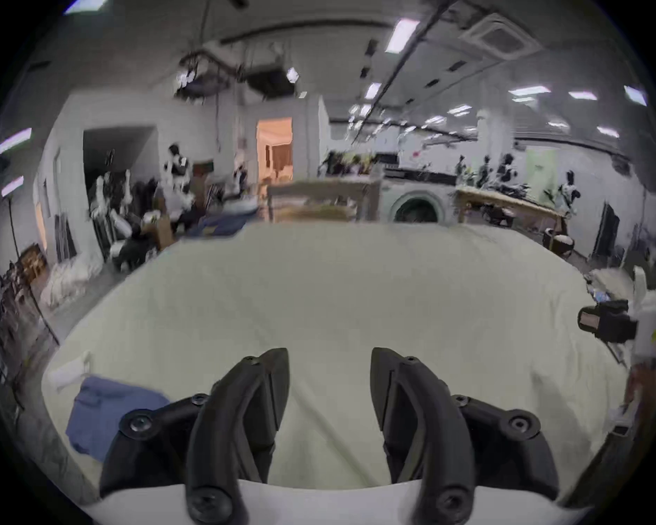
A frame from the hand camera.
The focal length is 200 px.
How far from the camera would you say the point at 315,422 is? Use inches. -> 7.7 in
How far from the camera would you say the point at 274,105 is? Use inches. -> 186.7 in
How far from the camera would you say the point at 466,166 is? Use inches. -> 202.2 in
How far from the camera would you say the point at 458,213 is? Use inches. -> 52.0 in
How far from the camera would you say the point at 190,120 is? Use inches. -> 139.2 in
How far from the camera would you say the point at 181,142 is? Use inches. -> 136.0 in
